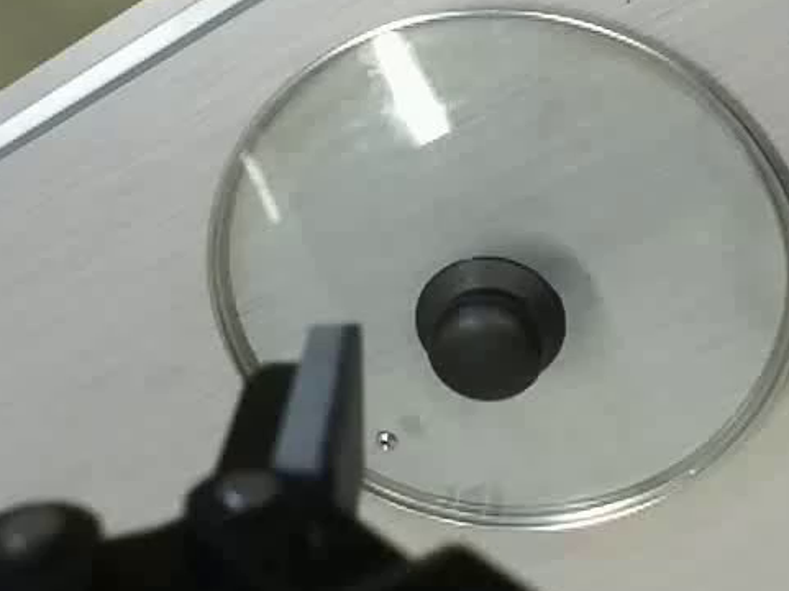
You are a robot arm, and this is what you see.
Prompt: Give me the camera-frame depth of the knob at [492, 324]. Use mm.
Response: ~452 millimeters

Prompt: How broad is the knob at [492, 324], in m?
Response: ~0.057 meters

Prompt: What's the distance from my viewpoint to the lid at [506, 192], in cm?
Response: ~48.7 centimeters

